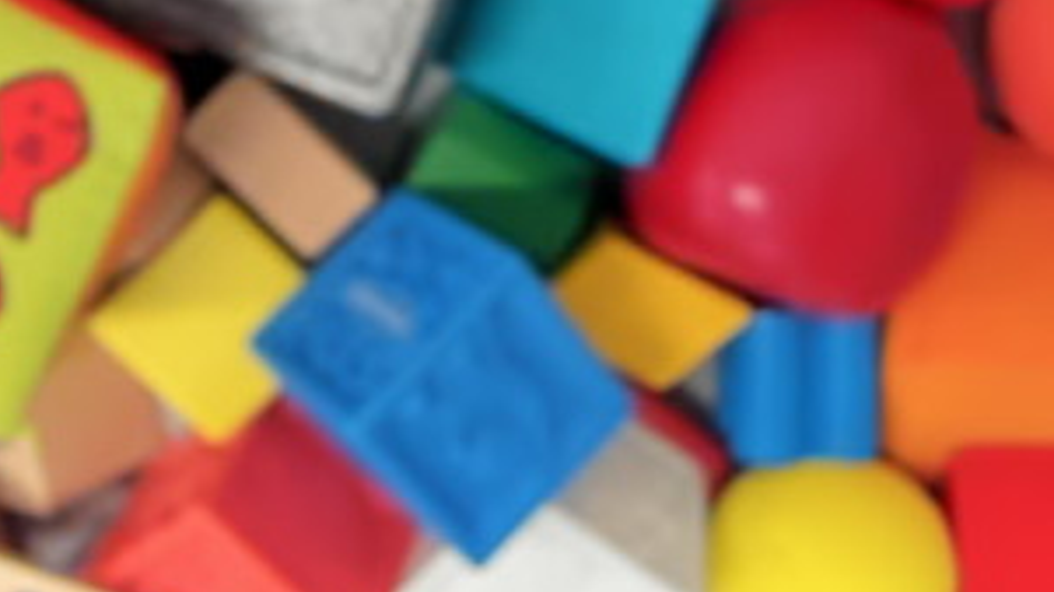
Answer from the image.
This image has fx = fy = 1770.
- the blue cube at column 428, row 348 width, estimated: 5.3 centimeters
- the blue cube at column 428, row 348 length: 7.5 centimeters
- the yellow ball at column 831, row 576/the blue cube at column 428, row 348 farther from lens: the yellow ball
